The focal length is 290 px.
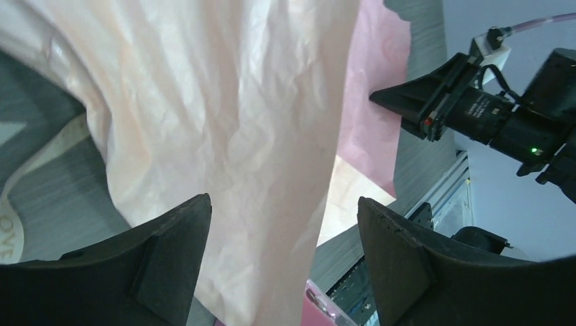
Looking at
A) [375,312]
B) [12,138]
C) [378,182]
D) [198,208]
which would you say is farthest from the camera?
[375,312]

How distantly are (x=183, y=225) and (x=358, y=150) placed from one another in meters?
0.323

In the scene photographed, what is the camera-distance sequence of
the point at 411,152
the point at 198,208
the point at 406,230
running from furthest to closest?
1. the point at 411,152
2. the point at 198,208
3. the point at 406,230

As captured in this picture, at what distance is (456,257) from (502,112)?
34.9cm

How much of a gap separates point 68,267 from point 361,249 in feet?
1.482

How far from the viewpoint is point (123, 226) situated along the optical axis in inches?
9.64

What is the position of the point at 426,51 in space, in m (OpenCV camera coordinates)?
(0.254, -0.205, 0.533)

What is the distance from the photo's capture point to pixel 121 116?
20.3 centimetres

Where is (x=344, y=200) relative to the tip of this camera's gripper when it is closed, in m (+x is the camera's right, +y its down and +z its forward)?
(0.071, 0.026, 0.207)

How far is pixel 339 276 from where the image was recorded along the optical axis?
0.433 m

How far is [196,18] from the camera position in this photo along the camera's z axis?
0.732 ft

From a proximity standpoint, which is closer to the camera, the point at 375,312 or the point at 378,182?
the point at 378,182

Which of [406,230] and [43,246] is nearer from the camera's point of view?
[406,230]

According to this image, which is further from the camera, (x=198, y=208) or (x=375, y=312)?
(x=375, y=312)

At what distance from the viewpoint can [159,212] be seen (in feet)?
0.763

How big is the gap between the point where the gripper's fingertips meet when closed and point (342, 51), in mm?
113

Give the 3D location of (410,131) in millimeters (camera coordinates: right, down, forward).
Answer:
(179, -47, 426)

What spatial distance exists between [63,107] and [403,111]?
1.205 feet

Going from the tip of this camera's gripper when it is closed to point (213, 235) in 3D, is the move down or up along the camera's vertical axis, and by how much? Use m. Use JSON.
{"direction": "down", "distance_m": 0.048}

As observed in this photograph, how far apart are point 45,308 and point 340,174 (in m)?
0.336

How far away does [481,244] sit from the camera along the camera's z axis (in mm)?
438

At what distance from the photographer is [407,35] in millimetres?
452

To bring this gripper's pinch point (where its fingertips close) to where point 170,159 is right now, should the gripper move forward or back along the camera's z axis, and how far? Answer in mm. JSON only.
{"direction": "forward", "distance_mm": 80}

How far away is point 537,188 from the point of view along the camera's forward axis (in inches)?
24.39

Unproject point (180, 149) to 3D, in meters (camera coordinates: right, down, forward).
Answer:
(-0.089, -0.011, 0.243)

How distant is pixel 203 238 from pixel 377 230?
7.8 cm

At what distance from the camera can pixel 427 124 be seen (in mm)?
368
